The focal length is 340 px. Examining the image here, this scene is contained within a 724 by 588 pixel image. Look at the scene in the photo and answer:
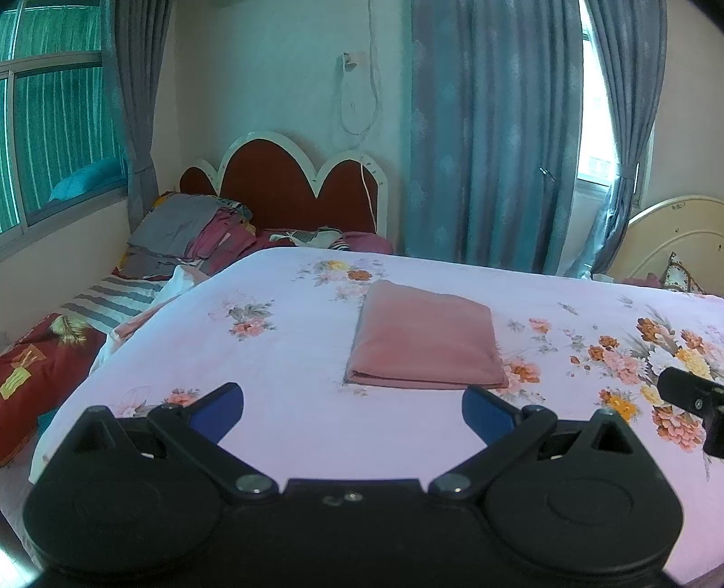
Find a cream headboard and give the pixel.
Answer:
(679,235)

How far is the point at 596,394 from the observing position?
0.47 metres

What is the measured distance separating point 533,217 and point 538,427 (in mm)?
1671

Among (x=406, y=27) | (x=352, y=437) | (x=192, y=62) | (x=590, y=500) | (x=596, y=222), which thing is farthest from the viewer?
(x=192, y=62)

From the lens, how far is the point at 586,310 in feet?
2.32

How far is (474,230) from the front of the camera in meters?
1.59

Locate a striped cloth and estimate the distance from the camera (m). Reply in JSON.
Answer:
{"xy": [113, 303], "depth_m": 1.448}

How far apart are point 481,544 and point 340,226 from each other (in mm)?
1836

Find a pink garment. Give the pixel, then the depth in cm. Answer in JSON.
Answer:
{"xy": [423, 337], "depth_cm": 61.5}

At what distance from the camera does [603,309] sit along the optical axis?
70.4 centimetres

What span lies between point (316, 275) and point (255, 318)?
23.2cm

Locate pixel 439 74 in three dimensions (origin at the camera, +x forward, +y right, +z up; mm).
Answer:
(1256, 392, 1074)

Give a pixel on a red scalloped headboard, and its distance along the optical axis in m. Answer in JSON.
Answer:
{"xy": [290, 181], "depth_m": 1.771}

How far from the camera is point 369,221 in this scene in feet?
5.78

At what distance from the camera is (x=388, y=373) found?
53.4 centimetres

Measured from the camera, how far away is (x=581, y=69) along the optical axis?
3.222 feet

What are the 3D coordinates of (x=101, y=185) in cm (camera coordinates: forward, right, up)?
(168.7, -170.7, 81.7)

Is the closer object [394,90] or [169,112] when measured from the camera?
[394,90]

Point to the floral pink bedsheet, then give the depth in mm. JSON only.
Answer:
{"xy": [294, 344], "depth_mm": 610}

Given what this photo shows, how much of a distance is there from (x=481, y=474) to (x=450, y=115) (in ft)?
5.36

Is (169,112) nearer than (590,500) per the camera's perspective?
No

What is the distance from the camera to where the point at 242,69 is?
1.56 meters
